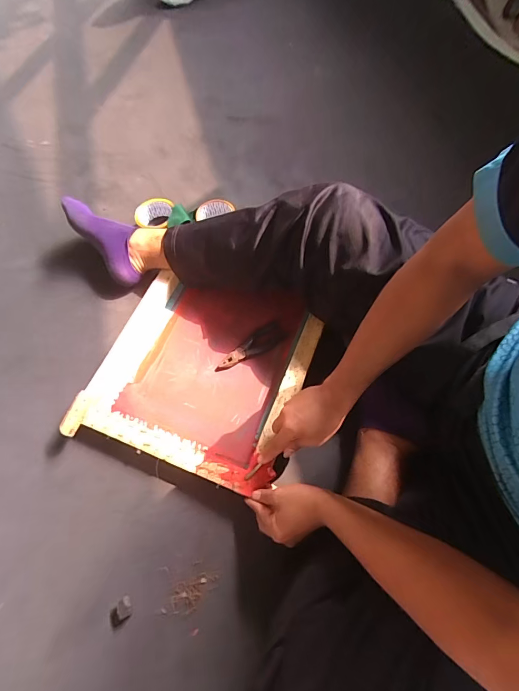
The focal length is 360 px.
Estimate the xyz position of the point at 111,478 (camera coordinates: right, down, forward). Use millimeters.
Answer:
(-258, 232, 625)

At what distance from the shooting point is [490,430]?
410 mm

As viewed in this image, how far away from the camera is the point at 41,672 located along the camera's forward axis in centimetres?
50.9

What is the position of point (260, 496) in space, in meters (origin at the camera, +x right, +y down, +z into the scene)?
(0.001, 0.233, 0.559)

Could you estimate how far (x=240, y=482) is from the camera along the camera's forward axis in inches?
23.03

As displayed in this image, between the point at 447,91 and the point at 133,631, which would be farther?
the point at 447,91

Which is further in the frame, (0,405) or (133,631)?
(0,405)

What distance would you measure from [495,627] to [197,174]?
38.43 inches

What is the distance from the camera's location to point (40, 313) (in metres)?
0.762

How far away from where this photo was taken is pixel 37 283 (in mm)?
802

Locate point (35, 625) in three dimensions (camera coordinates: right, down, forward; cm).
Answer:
(-33.8, 42.1, 53.9)

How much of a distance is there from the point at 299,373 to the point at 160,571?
39.1cm

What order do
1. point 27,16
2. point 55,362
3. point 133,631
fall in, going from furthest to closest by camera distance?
point 27,16 → point 55,362 → point 133,631

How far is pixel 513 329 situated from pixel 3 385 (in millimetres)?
852

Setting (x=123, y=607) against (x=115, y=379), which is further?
(x=115, y=379)

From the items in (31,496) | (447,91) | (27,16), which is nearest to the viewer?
(31,496)

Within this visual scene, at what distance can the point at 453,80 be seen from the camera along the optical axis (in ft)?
4.796

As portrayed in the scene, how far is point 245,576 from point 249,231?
0.564 meters

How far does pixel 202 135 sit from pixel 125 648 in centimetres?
106.4

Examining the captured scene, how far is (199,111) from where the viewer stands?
922mm

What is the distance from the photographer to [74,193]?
3.019ft

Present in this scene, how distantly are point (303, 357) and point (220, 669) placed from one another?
0.473 metres

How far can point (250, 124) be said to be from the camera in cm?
97.0
